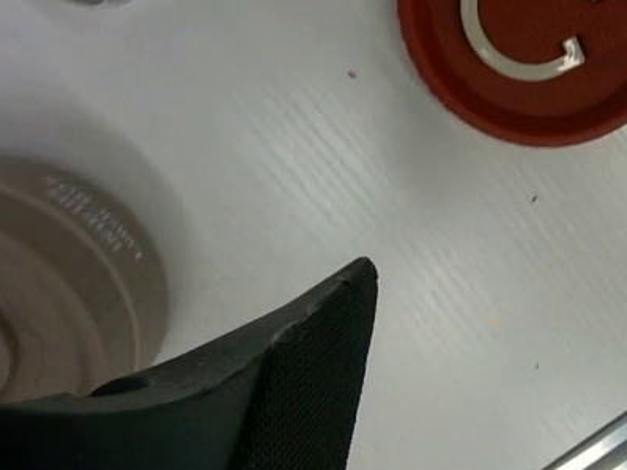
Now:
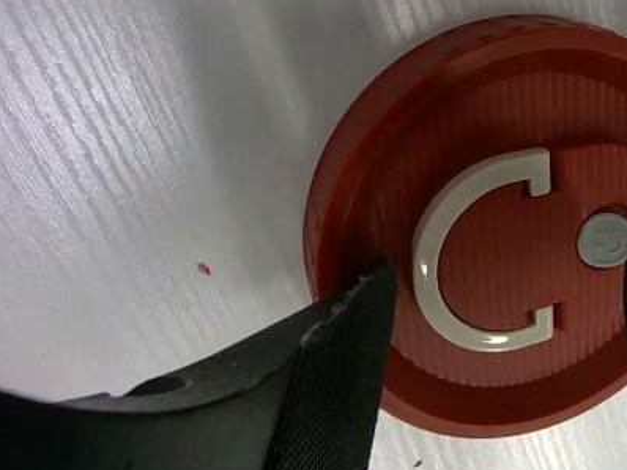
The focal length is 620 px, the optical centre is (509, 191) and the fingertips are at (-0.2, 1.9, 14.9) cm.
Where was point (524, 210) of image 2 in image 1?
out of view
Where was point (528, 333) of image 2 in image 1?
[565, 61]
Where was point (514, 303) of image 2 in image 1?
[545, 40]
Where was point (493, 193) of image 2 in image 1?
out of view
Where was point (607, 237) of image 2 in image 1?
out of view
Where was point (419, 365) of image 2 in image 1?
[500, 104]
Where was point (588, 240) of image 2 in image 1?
out of view
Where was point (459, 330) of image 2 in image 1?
[516, 67]
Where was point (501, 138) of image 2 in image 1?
out of view
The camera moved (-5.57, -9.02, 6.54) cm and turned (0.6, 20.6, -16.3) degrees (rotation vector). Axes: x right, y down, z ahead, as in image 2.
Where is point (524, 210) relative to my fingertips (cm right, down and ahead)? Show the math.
In image 1: out of view, so can't triangulate
Estimated depth ≈ 15.5 cm
Right of the camera = (x - centre x) · depth / focal length = (524 - 509) · 15.5 / 620 = 0.4 cm
Down from the camera = (y - centre y) · depth / focal length = (210 - 191) · 15.5 / 620 = 0.5 cm
From the fingertips = (right, down, depth) - fingertips = (0.4, 0.5, 15.5) - (-0.2, 1.9, 14.9) = (0.6, -1.4, 0.6) cm
Would the fingertips close on that exact spot? maybe
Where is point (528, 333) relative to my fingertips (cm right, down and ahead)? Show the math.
In image 1: (565, 61)
Lens distortion: small
Corrected for the turn = (565, 61) rotated by (-0.6, -20.6, 16.3) degrees = (376, 54)
Parallax in y = 54 - 333 = -279 px
Pixels from centre = 54 - 191 = -137 px
Depth = (focal length · move down - pixels from centre · move ahead) / parallax = (620 · (-9.02) - (-137) · 6.54) / (-279) = (-5592.4 - (-895.98)) / (-279) = -4696.42 / (-279) = 16.8 cm
Right of the camera = (x - centre x) · depth / focal length = (528 - 509) · 16.8 / 620 = 0.5 cm
Down from the camera = (y - centre y) · depth / focal length = (333 - 191) · 16.8 / 620 = 3.8 cm
From the fingertips = (right, down, depth) - fingertips = (0.5, 3.8, 16.8) - (-0.2, 1.9, 14.9) = (0.7, 1.9, 1.9) cm
Would the fingertips close on that exact spot? no
